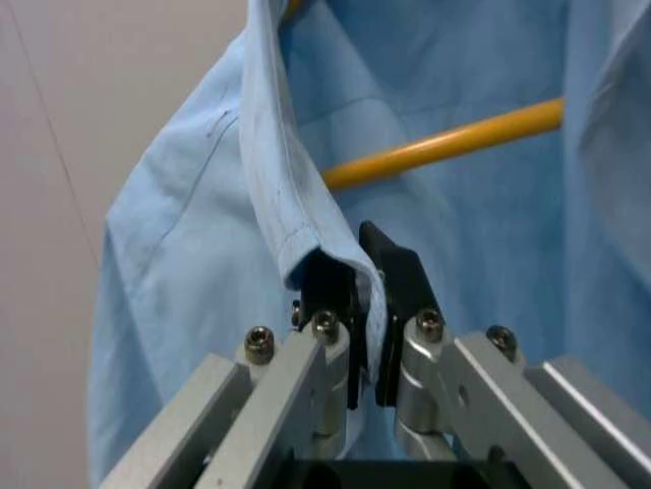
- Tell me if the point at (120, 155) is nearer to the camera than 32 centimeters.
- No
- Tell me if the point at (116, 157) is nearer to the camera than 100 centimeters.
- Yes
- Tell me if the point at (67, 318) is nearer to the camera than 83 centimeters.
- Yes
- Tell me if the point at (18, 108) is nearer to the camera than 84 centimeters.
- Yes
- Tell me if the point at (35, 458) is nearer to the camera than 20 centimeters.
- No
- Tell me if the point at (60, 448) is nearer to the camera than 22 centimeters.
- No
